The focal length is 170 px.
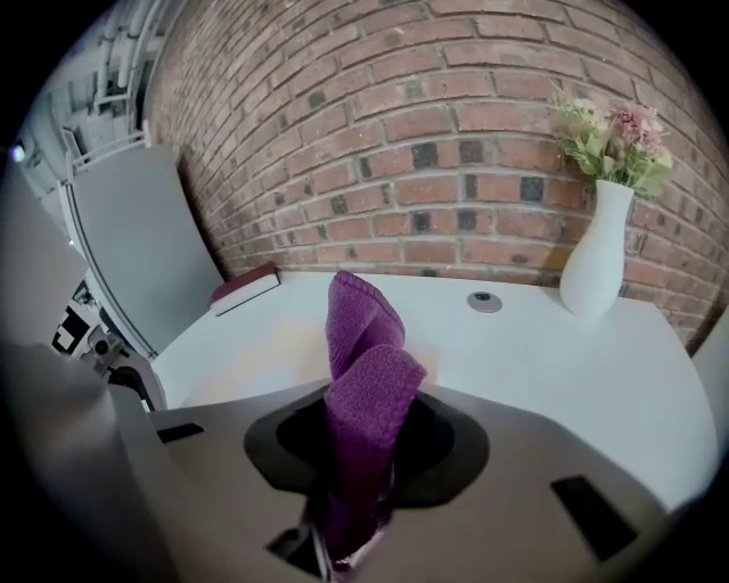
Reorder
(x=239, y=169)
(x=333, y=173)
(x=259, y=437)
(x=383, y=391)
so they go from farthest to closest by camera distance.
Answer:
(x=239, y=169) → (x=333, y=173) → (x=383, y=391) → (x=259, y=437)

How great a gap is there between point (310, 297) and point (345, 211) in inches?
8.60

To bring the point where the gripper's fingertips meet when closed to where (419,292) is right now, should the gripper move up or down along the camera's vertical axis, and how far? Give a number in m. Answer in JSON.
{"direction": "up", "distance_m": 0.053}

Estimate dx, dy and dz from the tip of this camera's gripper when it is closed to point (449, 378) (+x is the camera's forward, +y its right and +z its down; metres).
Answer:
(0.069, 0.104, 0.047)

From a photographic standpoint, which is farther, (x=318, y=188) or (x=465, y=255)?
(x=318, y=188)

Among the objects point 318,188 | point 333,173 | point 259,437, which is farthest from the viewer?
point 318,188

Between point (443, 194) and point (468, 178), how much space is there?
5.2cm

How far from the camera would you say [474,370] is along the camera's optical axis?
174mm

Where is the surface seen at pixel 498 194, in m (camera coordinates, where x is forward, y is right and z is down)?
(0.226, 0.226, -0.168)

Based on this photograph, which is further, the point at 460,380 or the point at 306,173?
the point at 306,173

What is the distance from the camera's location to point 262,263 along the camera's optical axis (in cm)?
64.0

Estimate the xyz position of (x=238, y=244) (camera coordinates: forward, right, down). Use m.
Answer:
(0.646, -0.564, -0.213)

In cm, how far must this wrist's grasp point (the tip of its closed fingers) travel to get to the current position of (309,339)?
19.7

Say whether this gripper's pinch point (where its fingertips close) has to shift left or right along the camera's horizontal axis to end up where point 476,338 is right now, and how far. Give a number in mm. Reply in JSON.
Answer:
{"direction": "right", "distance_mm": 160}

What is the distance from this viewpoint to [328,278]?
0.461 m

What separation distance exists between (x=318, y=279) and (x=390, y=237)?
0.752ft

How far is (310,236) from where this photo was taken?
0.456m

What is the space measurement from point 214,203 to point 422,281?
35.30 inches

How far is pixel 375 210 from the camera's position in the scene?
0.341 meters

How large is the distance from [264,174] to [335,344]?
21.63 inches

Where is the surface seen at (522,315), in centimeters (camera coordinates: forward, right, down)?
(21.3, 24.5, 3.7)

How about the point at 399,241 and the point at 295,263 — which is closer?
the point at 399,241

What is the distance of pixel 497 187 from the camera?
221 mm

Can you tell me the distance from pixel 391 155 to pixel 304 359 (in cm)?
38.1

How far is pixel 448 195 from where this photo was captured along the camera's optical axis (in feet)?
0.873

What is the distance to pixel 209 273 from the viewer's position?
704 mm

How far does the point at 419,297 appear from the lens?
0.311m
